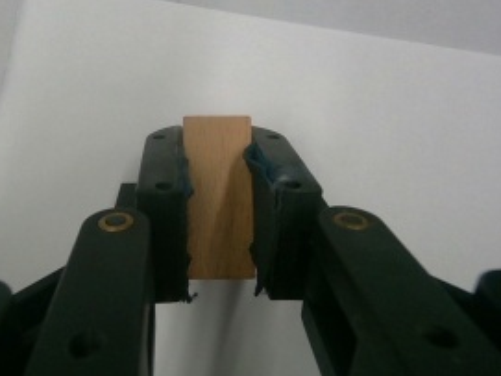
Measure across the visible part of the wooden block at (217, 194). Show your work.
True size ≈ 3.9 cm
Edges: (216, 116), (220, 277)
Apparent size = √((220 - 216)² + (277 - 116)²) = 161 px
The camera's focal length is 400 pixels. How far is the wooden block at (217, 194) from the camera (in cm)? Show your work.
Distance = focal length · true size / apparent size = 400 · 3.9 / 161 = 9.7 cm
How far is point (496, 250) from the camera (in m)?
0.108
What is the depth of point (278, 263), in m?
0.085
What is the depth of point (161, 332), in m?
0.104
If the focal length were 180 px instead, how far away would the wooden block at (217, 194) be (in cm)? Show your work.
Distance = focal length · true size / apparent size = 180 · 3.9 / 161 = 4.4 cm
